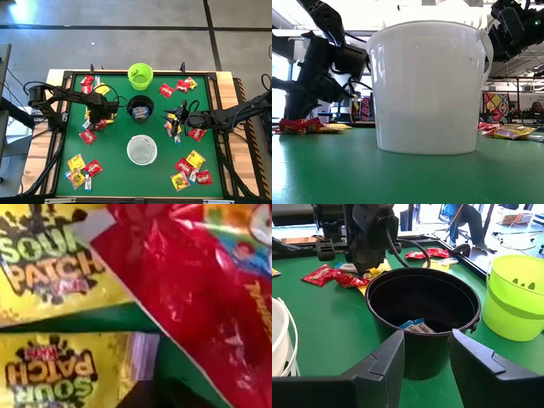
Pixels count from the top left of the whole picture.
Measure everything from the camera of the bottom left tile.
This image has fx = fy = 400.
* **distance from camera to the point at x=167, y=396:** 3.6 in.
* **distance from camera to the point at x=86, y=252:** 3.5 in.
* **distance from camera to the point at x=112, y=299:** 3.7 in.
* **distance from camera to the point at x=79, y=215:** 3.3 in.
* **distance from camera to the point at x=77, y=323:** 4.2 in.
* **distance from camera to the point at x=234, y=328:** 3.5 in.
